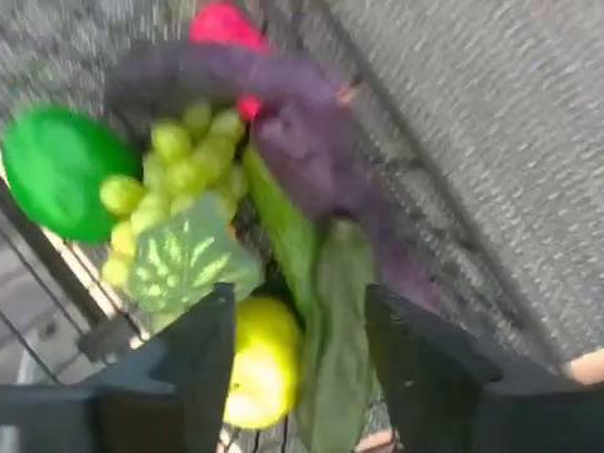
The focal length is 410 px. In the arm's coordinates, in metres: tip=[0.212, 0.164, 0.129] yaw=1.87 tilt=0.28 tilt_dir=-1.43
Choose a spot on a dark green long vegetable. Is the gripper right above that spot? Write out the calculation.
Dark green long vegetable: pixel (337, 365)
Spot straight below the gripper: (340, 213)
Error right in the image ~ 0.004 m
Error up in the image ~ -0.087 m
Image right, in the arm's axes = (cos(yaw), sin(yaw)) = (cos(1.87), sin(1.87)) = (-0.295, 0.956)
Image up, in the arm's axes = (-sin(yaw), cos(yaw)) = (-0.956, -0.295)
Move = error right * image right + error up * image up = 0.004 * (-0.295, 0.956) + (-0.087) * (-0.956, -0.295) = (0.082, 0.029) m
Goal = tip + move = (0.212, 0.164) + (0.082, 0.029) = (0.294, 0.193) m
Length of the move = sqrt(0.082**2 + 0.029**2) = 0.087 m
Lined up (within 0.02 m)? 0.087 >= 0.02, so no
